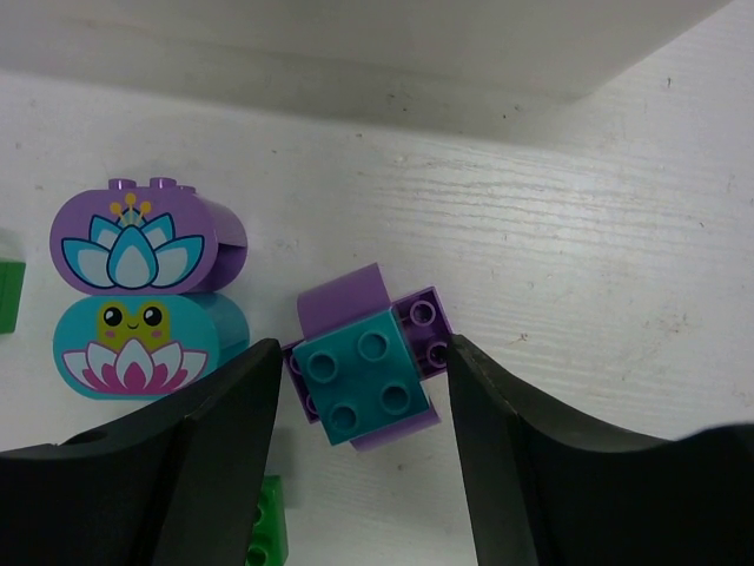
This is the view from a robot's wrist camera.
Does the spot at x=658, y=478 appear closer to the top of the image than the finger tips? no
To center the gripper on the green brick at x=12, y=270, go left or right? left
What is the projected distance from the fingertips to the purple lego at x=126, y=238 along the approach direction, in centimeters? approx. 3.9 cm
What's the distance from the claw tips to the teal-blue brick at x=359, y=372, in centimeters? approx. 1.6 cm
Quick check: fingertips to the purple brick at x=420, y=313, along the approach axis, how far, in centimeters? approx. 2.2 cm
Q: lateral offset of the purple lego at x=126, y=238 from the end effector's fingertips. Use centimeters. 8.5 cm to the left
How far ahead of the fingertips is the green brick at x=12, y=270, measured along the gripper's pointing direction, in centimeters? approx. 5.0 cm
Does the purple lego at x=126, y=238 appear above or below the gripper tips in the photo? above
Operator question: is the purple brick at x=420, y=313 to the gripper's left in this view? no
